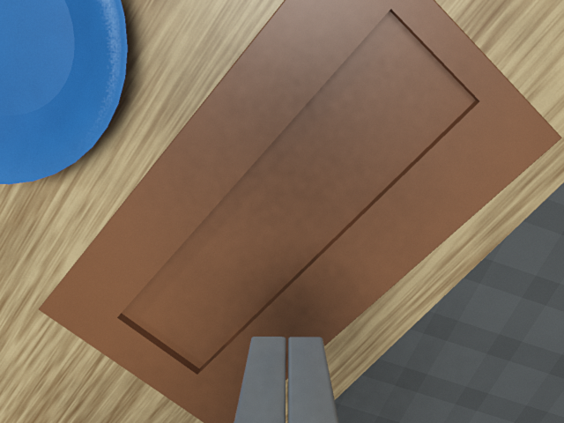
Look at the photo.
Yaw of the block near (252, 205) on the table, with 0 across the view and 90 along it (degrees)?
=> 48
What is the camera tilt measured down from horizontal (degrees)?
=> 70
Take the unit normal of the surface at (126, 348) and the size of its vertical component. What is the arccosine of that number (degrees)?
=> 0
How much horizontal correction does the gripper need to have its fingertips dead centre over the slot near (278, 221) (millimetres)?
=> 20
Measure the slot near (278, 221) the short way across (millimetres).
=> 50
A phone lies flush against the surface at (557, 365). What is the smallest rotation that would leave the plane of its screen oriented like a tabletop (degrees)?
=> 0
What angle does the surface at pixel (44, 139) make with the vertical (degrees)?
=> 59
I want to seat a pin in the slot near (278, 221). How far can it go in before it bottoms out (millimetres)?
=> 5
